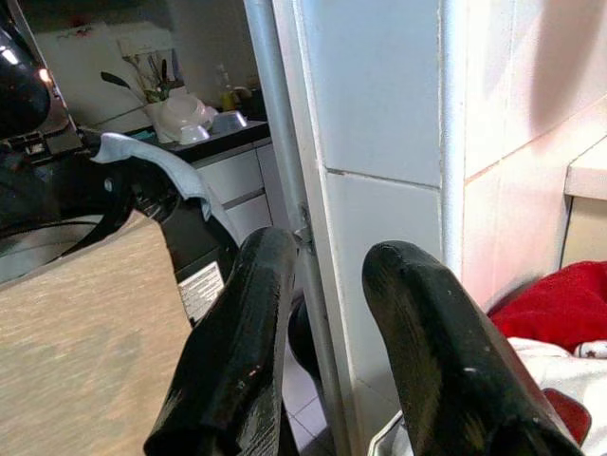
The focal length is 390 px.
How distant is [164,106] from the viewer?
1.180 meters

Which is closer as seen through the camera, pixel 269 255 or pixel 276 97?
pixel 269 255

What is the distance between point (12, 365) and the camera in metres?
0.276

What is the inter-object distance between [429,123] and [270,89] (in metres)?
0.159

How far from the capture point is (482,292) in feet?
1.109

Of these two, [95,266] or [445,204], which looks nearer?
[445,204]

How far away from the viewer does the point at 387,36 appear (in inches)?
10.03

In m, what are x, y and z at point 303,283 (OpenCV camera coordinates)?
(0.001, 0.072, 0.439)

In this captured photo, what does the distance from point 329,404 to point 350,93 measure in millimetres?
411

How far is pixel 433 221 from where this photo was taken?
11.26 inches

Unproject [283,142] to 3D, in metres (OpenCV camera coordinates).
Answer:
(-0.020, -0.076, 0.371)

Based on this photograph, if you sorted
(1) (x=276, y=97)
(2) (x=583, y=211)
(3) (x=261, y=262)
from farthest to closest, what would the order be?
(2) (x=583, y=211), (1) (x=276, y=97), (3) (x=261, y=262)

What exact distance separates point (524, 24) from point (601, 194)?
22.5 centimetres

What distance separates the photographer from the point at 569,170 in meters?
0.408

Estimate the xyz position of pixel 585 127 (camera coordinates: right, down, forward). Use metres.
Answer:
(0.308, -0.101, 0.415)

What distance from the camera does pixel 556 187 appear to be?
0.401 meters

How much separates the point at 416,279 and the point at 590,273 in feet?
1.098

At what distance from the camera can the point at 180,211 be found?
371 millimetres

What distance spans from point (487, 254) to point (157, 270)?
0.290m

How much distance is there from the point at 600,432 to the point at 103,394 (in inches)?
13.28

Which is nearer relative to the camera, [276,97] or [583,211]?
[276,97]

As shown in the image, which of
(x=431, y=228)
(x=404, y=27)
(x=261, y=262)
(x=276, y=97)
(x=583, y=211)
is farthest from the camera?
(x=583, y=211)

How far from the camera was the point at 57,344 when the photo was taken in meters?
0.293
